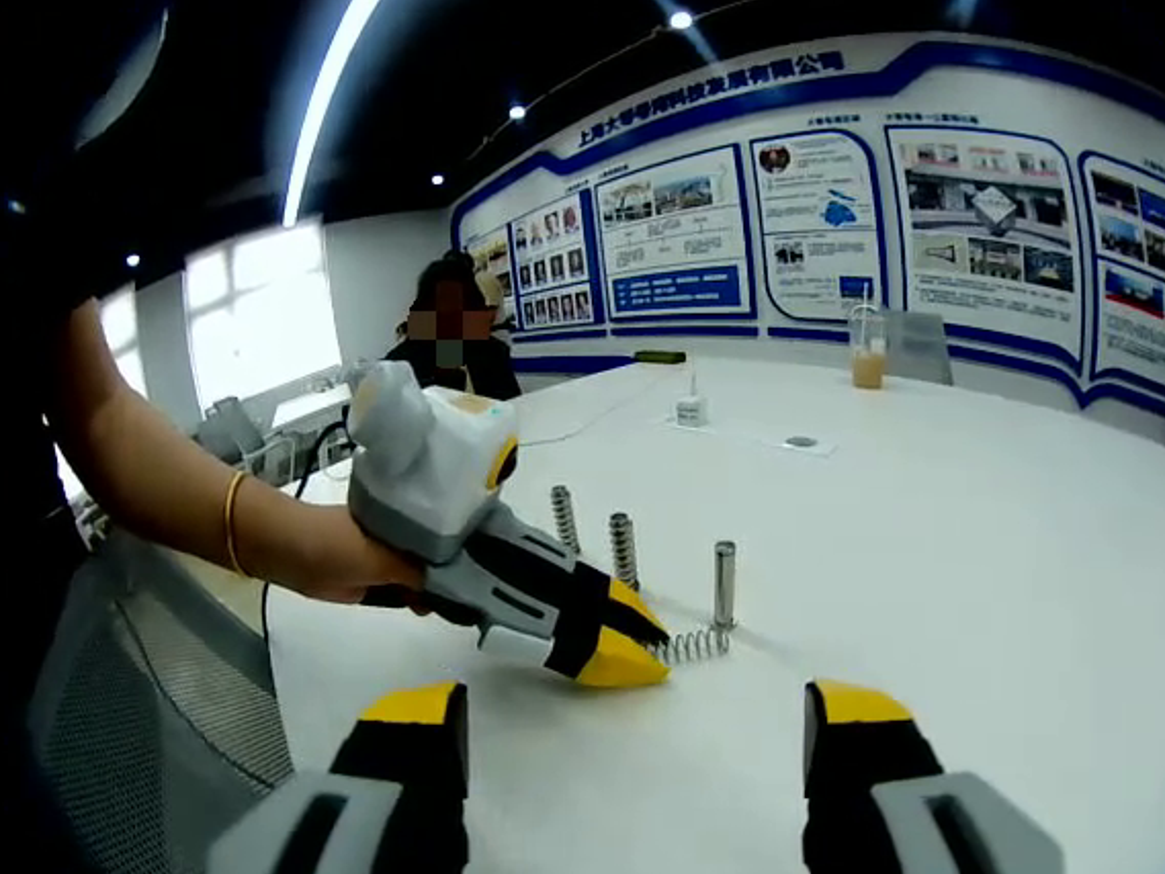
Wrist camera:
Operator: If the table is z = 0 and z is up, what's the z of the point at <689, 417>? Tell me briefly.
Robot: It's 0.7 inches up.
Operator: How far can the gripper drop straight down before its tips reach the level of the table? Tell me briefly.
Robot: The drop is 3.1 inches.
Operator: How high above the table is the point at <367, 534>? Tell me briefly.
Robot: It's 4.3 inches up.
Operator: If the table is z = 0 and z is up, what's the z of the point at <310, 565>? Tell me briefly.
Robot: It's 4.1 inches up.
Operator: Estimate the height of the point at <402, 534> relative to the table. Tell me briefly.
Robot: Its height is 4.4 inches.
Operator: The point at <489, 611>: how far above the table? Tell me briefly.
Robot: Its height is 2.8 inches.
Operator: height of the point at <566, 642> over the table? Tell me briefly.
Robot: It's 1.8 inches up.
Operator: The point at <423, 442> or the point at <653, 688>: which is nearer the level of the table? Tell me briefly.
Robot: It's the point at <653, 688>.
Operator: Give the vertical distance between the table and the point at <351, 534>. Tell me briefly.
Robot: It's 4.4 inches up.
